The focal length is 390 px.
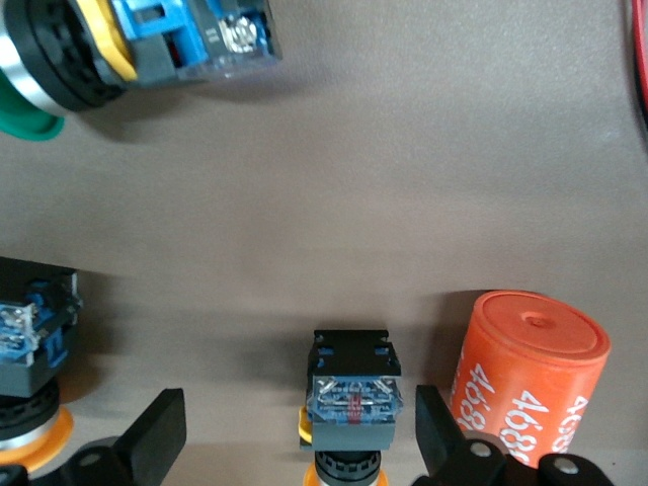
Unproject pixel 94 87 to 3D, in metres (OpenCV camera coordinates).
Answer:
(-0.061, -0.042, 0.102)

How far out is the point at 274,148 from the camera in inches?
5.32

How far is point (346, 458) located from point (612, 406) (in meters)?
0.136

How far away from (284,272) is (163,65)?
0.085 m

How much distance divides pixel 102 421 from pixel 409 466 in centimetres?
15.4

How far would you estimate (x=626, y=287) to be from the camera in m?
0.164

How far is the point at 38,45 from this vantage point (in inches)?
3.66

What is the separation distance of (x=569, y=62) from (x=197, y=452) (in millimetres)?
227

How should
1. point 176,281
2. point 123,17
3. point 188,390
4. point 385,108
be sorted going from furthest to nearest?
point 188,390, point 176,281, point 385,108, point 123,17

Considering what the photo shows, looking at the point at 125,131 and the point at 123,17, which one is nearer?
the point at 123,17

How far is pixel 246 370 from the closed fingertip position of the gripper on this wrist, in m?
0.029

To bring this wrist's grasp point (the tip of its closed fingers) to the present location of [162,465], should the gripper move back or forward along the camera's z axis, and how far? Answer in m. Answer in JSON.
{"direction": "back", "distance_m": 0.035}

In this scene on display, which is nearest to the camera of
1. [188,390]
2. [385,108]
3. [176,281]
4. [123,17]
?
[123,17]

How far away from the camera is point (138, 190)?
140 millimetres

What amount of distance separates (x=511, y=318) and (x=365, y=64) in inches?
4.09

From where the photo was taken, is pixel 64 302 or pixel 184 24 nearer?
pixel 184 24

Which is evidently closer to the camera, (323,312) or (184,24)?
(184,24)

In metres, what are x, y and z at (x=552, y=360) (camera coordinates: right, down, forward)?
(0.073, 0.037, 0.127)

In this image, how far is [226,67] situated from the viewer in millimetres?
98

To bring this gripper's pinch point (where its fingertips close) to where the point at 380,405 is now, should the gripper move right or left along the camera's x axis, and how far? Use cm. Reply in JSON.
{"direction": "right", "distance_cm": 3.0}

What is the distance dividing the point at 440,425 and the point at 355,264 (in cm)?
6.4

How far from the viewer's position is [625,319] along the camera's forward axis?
171 mm

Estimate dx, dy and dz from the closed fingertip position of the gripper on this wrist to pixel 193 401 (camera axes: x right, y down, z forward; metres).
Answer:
(-0.051, 0.009, 0.016)

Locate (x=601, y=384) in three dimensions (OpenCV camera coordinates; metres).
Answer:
(0.131, 0.065, 0.186)

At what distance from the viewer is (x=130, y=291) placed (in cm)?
15.6

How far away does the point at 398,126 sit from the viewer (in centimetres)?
13.4

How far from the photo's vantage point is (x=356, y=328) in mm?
168
